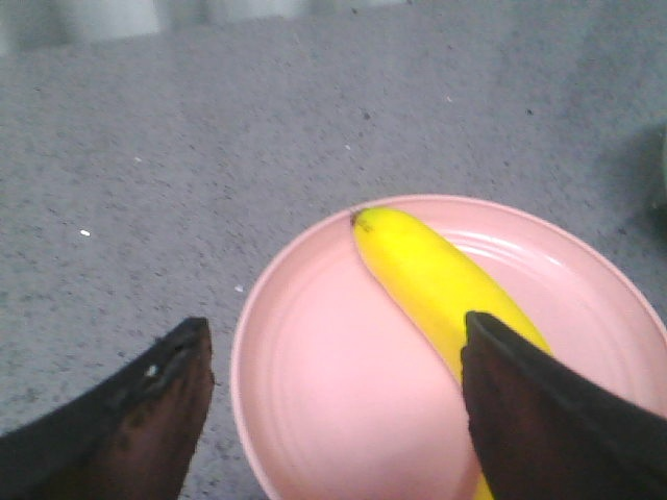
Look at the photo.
the spot at (509, 248) depth estimate: 30 cm
real distance the spot at (509, 248) to the spot at (537, 340): 9 cm
camera depth of the spot at (44, 104): 42 cm
distance from camera to the spot at (322, 283): 29 cm
closer: the spot at (175, 201) or the spot at (28, 386): The spot at (28, 386)
